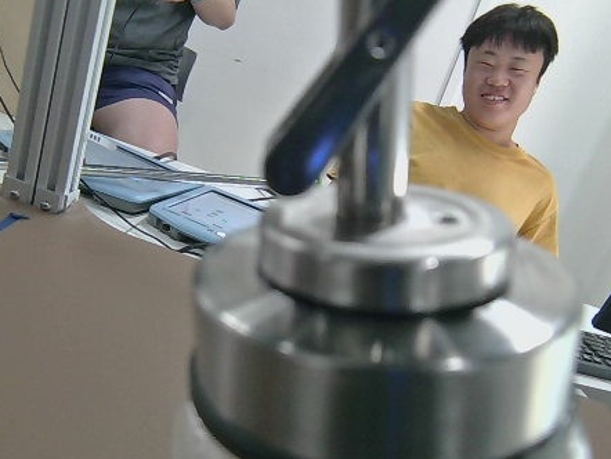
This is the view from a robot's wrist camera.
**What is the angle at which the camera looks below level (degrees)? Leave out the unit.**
18

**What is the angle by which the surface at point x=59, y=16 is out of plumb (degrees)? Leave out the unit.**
1

